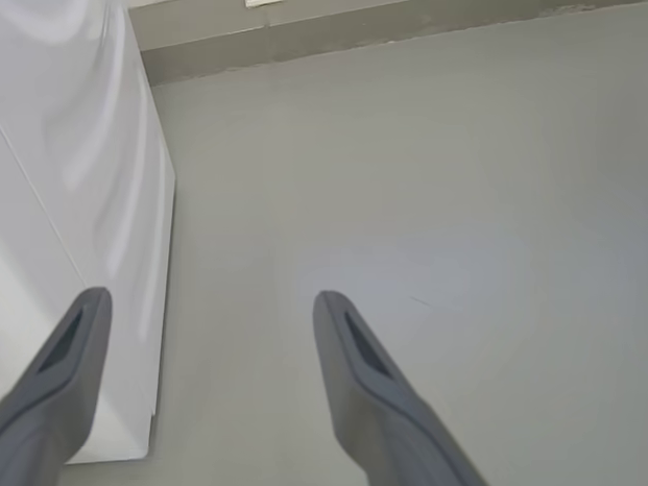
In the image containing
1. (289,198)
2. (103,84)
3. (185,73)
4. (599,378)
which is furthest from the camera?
(185,73)

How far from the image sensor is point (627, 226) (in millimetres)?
589

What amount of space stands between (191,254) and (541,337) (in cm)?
35.5

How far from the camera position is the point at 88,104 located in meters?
0.351

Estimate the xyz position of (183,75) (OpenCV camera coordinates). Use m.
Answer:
(-0.241, -0.294, 0.846)

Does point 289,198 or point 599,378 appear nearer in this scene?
point 599,378

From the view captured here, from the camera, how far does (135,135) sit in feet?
1.541

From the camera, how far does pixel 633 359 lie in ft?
1.587

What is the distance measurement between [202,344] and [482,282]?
0.282 meters

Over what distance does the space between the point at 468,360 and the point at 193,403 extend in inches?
9.67

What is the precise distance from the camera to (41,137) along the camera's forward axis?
268 millimetres

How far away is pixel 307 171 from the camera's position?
2.228 ft

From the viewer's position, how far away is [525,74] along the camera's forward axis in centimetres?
80.3

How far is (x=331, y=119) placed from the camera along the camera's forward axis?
75.9 centimetres

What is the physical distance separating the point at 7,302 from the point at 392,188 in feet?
1.609

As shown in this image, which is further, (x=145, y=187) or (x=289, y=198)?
(x=289, y=198)

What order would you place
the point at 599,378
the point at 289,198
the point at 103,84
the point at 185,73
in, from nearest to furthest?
1. the point at 103,84
2. the point at 599,378
3. the point at 289,198
4. the point at 185,73

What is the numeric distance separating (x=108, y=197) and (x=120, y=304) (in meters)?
0.085

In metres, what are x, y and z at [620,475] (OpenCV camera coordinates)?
(0.205, 0.164, 0.418)

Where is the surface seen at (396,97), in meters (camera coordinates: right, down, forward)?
(0.102, -0.215, 0.785)

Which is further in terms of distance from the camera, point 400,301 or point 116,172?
point 400,301

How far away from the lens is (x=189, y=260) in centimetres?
58.1

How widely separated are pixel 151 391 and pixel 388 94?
0.562 metres
